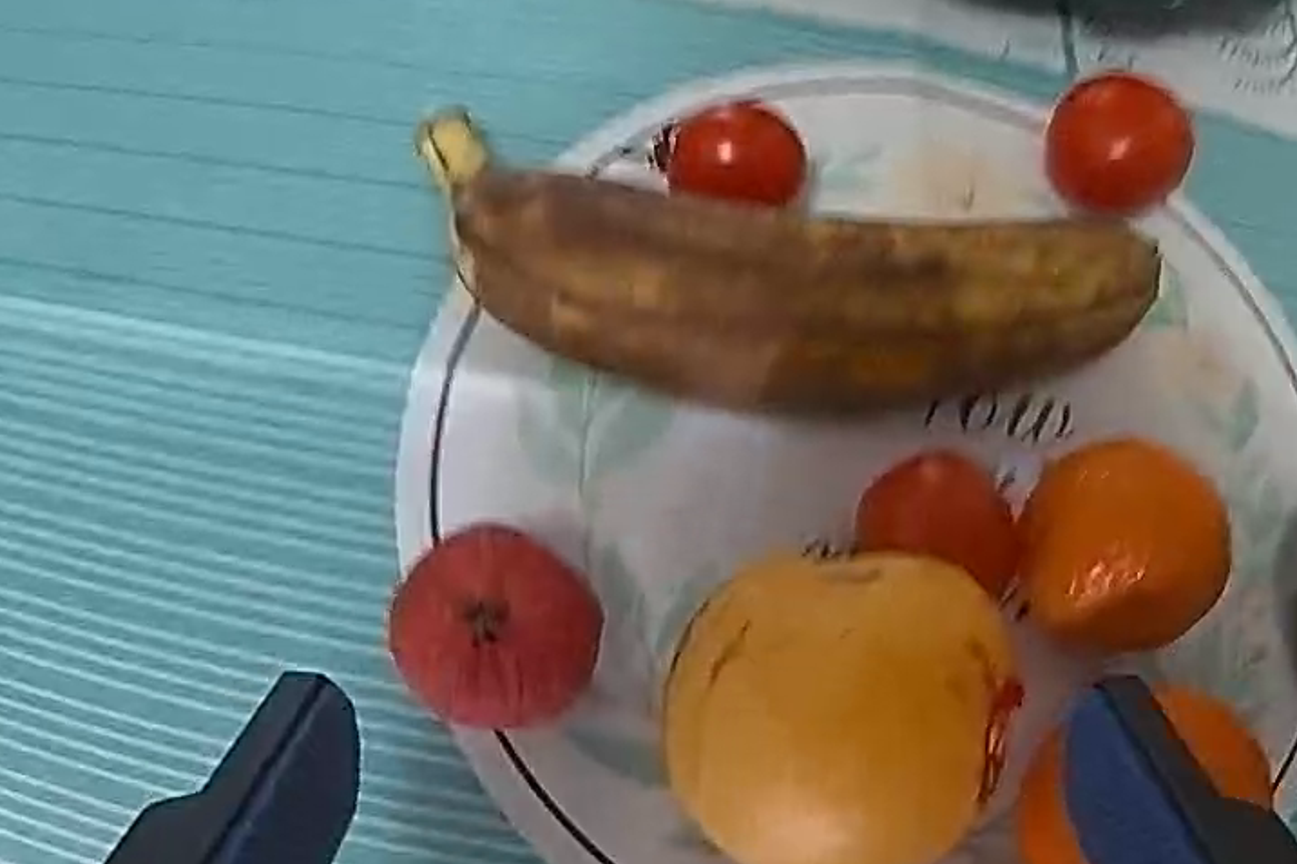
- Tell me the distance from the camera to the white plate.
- 208 mm.
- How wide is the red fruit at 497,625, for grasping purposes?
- 33 mm.
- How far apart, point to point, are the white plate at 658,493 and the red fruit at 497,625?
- 50 mm.
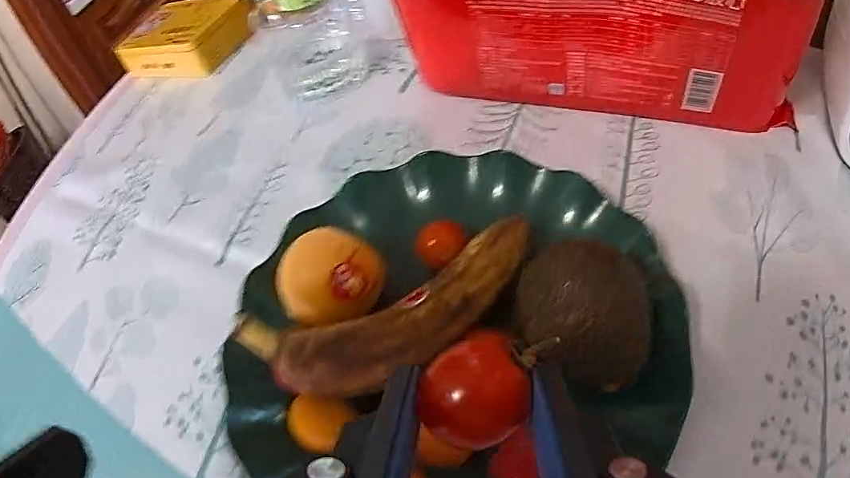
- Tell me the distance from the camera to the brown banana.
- 206 mm.
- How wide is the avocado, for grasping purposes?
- 61 mm.
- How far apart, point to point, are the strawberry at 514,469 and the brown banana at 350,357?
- 86 mm.
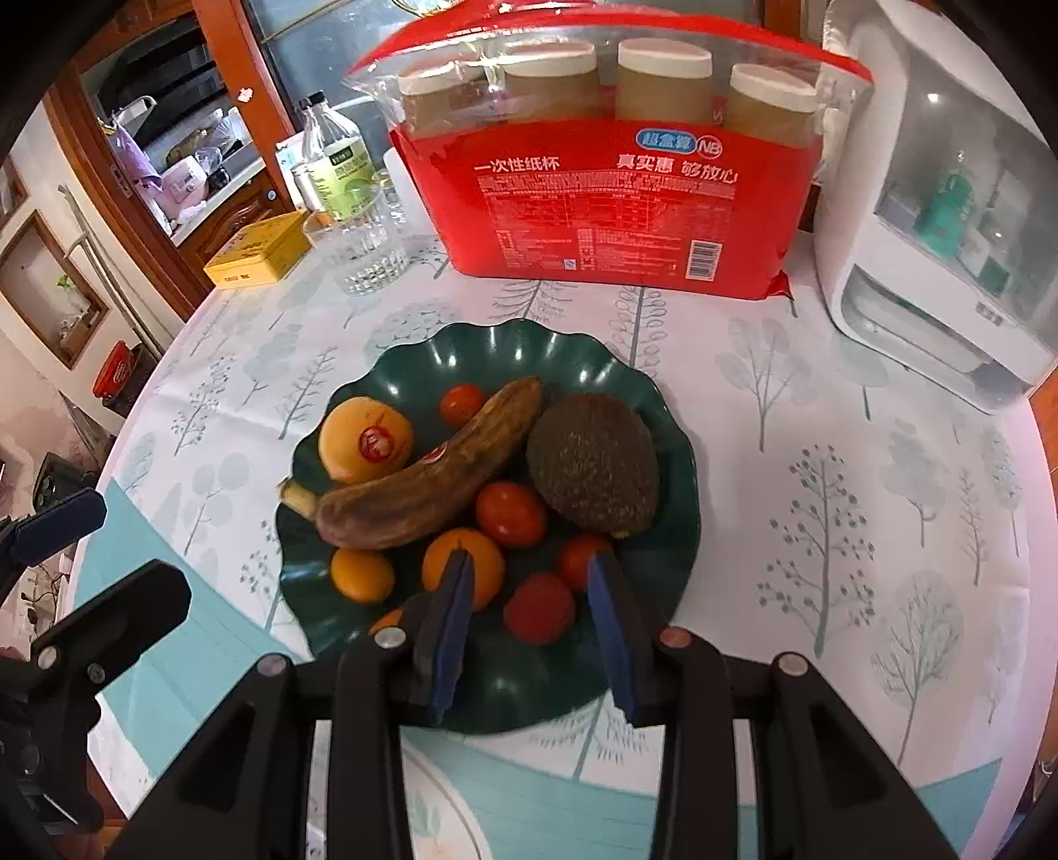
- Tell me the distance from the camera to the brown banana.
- 181 mm.
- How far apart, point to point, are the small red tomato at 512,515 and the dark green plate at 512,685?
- 83 mm.
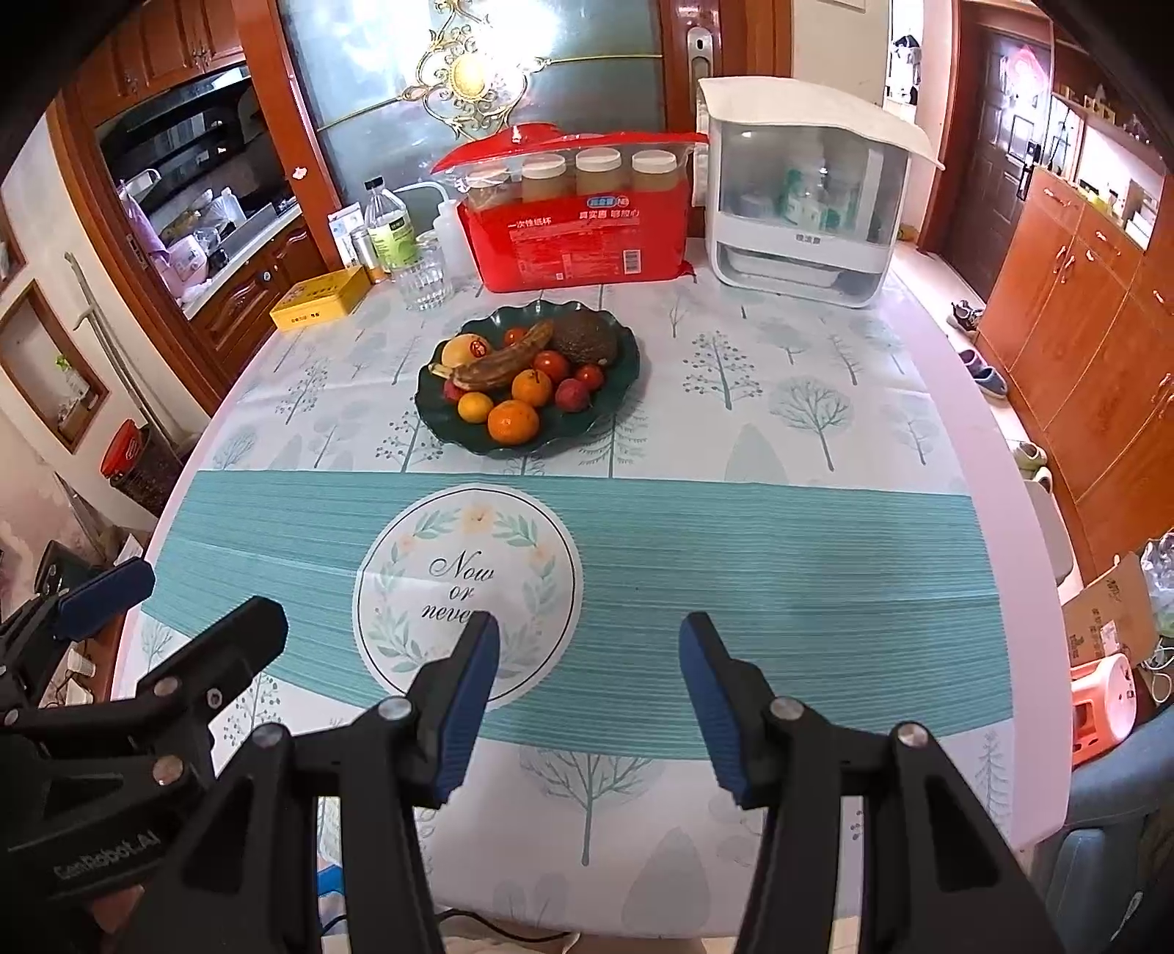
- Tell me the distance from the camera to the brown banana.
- 423 mm.
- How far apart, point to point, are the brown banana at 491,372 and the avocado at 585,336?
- 100 mm.
